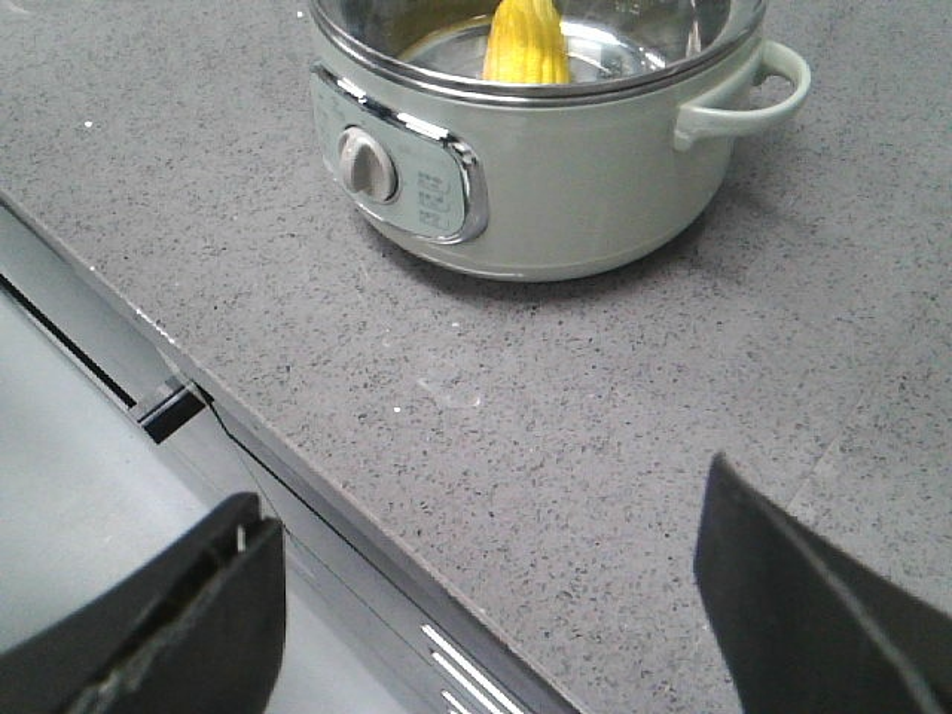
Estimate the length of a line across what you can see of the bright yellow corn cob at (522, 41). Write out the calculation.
True size ≈ 4.4 cm
Edge pixels: (488, 41), (564, 41)
Size in the image = 564 - 488 = 76 px
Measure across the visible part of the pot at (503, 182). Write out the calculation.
True size ≈ 21.6 cm
Edge pixels: (319, 140), (732, 140)
Size in the image = 732 - 319 = 413 px
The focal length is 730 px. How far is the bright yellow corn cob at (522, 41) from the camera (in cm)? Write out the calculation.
Distance from the camera = focal length · true size / size in the image = 730 · 4.4 / 76 = 42.3 cm
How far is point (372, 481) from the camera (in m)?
0.356
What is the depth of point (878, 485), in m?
0.349
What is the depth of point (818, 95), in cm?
53.1
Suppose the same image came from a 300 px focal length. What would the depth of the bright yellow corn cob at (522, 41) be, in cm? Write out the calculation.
Distance from the camera = focal length · true size / size in the image = 300 · 4.4 / 76 = 17.4 cm
